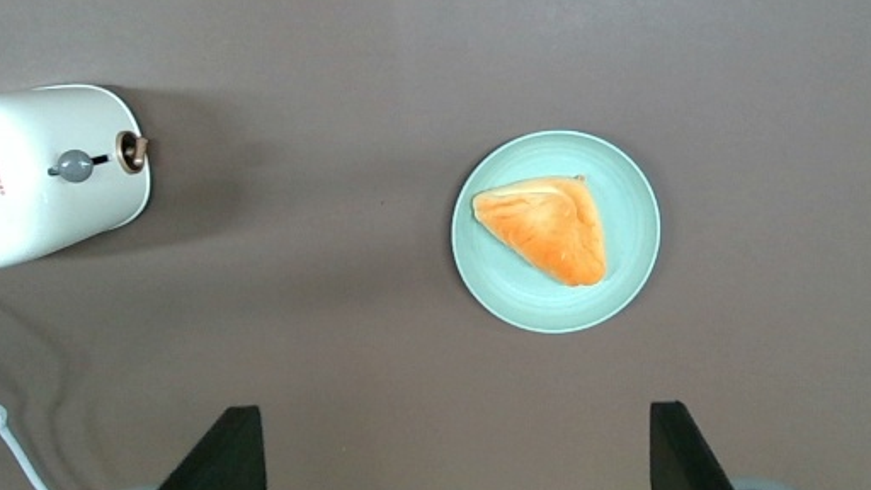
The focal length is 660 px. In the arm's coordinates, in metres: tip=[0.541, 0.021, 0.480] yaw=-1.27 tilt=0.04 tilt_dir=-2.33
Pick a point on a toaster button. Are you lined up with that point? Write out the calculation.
Toaster button: at (74, 164)
Where the gripper would land: (485, 146)
Error right in the image ≈ -0.300 m
Error up in the image ≈ 0.014 m (measured in the arm's xy plane; from this camera angle, the point appears below the landing spot)
Image right, in the arm's axes = (cos(yaw), sin(yaw)) = (cos(-1.27), sin(-1.27)) = (0.296, -0.955)
Image up, in the arm's axes = (-sin(yaw), cos(yaw)) = (0.955, 0.296)
Move = error right × image right + error up × image up = -0.300 × (0.296, -0.955) + 0.014 × (0.955, 0.296) = (-0.075, 0.291) m
Target = tip + move = (0.541, 0.021) + (-0.075, 0.291) = (0.466, 0.312) m
Distance to move = √((-0.075)² + 0.291²) = 0.301 m
Lined up (within 0.02 m)? 0.301 ≥ 0.02, so no
